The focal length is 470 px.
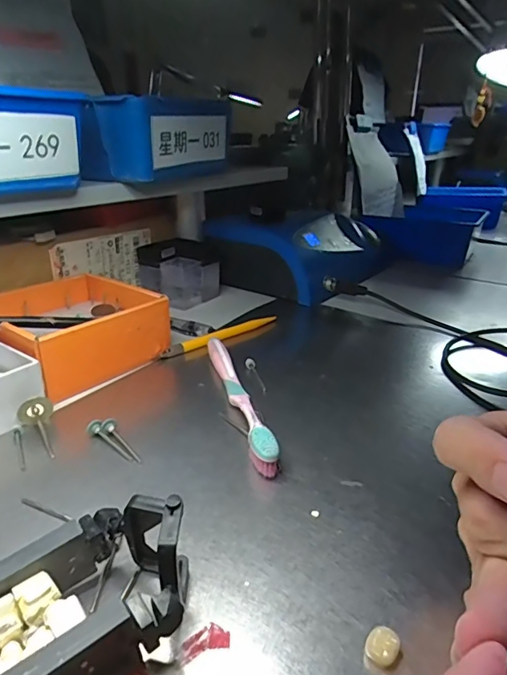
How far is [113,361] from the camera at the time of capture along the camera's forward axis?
369 mm

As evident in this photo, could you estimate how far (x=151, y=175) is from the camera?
1.301 ft

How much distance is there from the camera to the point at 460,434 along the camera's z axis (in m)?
0.15

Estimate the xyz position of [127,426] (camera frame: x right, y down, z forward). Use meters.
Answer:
(-0.082, 0.058, 0.306)

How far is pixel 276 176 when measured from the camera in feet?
2.03

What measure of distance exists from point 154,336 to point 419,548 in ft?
0.85

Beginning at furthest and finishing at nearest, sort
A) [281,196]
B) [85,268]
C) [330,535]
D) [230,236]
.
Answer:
[281,196]
[230,236]
[85,268]
[330,535]

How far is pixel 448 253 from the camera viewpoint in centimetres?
67.1

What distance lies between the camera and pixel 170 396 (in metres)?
0.35

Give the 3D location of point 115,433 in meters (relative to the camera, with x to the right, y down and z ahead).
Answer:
(-0.086, 0.060, 0.293)

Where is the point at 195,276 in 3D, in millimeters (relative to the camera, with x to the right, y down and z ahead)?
(-65, -69, 525)

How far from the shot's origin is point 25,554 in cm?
17.5

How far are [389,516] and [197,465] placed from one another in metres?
0.11

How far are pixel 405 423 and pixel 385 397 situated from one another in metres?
0.04

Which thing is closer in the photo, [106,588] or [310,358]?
[106,588]

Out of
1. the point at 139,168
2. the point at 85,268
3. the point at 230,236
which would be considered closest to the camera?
the point at 139,168

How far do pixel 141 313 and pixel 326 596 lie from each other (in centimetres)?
25.1

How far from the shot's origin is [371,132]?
774mm

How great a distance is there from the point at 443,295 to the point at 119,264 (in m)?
0.39

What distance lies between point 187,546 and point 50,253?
325 mm

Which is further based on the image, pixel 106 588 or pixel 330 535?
pixel 330 535

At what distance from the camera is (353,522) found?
0.23 metres

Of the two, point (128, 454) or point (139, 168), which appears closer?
point (128, 454)
